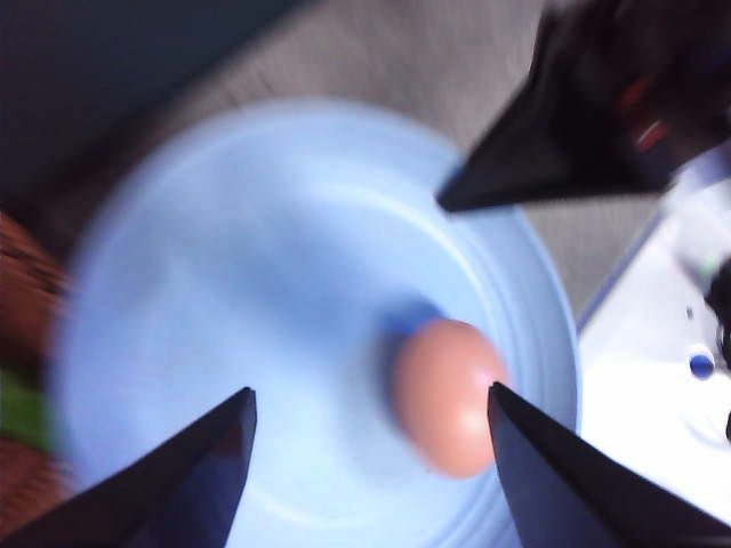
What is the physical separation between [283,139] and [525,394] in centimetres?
15.4

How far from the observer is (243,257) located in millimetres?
220

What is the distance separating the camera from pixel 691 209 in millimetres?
400

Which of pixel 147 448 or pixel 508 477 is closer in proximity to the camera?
pixel 508 477

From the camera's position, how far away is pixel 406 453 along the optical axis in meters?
0.231

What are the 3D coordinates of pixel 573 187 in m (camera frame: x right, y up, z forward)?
(0.067, 0.030, 0.180)

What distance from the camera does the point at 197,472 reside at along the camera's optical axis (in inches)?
3.52

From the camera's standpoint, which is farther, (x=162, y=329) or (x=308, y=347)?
(x=308, y=347)

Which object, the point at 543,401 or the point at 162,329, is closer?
the point at 162,329

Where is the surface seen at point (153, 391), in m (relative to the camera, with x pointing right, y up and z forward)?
(-0.087, -0.045, 0.199)

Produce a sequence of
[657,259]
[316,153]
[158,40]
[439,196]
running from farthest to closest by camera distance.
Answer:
[657,259] > [158,40] > [316,153] > [439,196]

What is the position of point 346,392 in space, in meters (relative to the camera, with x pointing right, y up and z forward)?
(-0.015, -0.052, 0.228)

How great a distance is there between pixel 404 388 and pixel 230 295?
0.268 feet

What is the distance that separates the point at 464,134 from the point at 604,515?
31.8cm

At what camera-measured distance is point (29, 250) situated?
20.9cm

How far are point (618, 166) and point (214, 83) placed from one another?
0.796 feet

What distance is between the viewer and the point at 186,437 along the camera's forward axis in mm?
98

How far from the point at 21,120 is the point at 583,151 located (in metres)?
0.282

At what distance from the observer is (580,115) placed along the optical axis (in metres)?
0.171

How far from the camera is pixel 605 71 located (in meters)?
0.161

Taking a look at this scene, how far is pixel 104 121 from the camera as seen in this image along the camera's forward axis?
0.291m

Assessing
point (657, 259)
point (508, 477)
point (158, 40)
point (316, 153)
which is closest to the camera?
point (508, 477)

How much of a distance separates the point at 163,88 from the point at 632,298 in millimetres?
336
